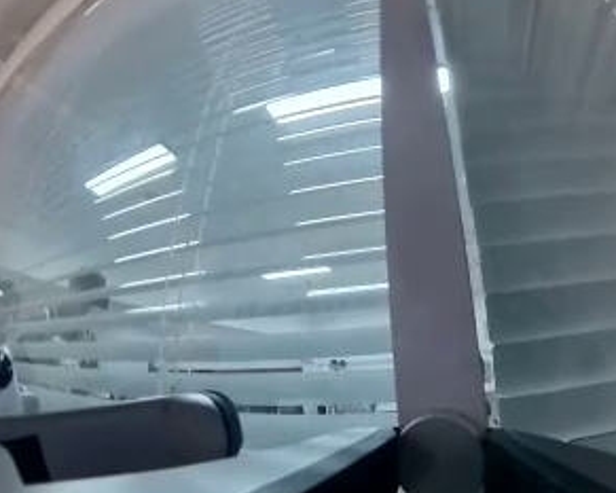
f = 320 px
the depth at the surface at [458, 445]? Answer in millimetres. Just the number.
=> 80
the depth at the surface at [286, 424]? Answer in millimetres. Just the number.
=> 162
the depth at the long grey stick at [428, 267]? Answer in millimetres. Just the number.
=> 102
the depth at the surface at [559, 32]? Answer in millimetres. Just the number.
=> 160
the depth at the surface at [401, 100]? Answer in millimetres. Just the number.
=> 123
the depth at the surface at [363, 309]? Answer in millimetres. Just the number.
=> 164
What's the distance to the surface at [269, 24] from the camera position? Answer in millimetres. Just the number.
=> 302
